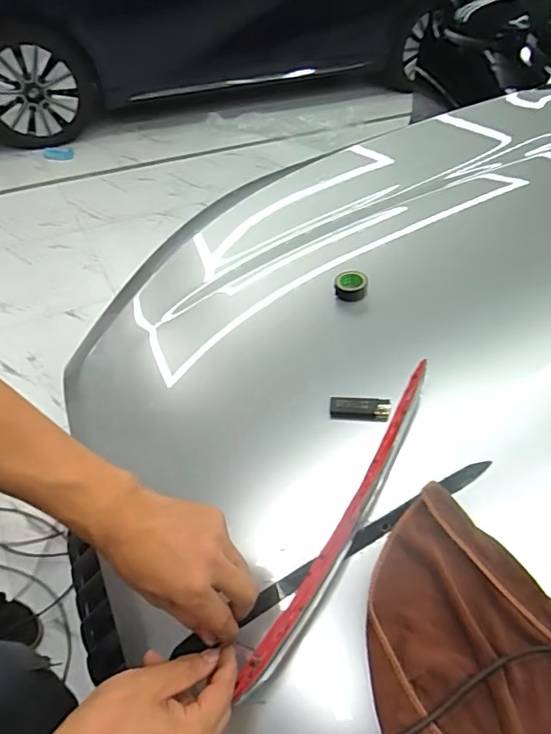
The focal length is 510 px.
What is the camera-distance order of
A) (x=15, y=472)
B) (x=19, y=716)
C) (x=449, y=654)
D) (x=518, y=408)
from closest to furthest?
(x=15, y=472) < (x=449, y=654) < (x=19, y=716) < (x=518, y=408)

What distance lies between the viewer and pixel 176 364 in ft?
5.094

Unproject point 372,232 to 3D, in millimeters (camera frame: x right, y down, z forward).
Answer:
(318, -440, 1659)

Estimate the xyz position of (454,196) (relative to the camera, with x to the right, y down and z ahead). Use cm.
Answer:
(65.7, -62.7, 185.9)

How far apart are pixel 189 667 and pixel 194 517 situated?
0.388 ft

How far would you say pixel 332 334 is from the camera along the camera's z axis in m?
1.971

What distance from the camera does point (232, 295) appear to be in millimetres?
1481

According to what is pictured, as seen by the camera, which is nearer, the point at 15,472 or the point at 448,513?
the point at 15,472

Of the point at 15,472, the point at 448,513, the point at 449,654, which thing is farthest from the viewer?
the point at 448,513

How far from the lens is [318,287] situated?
6.293ft

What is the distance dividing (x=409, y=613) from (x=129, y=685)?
239mm

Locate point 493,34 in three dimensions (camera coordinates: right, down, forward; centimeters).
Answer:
(69.4, -105.9, 161.3)

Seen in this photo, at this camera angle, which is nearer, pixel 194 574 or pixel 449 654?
pixel 194 574

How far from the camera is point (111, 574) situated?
0.632 m

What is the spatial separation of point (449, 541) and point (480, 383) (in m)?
1.561

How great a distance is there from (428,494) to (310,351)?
1.525 metres

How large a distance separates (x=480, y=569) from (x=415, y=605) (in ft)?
0.219

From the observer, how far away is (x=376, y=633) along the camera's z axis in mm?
442

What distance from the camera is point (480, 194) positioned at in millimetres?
1898

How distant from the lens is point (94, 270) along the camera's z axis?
2314 mm

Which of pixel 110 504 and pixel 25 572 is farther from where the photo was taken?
pixel 25 572

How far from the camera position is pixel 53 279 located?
2268 millimetres

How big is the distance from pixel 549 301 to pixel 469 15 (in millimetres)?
1080
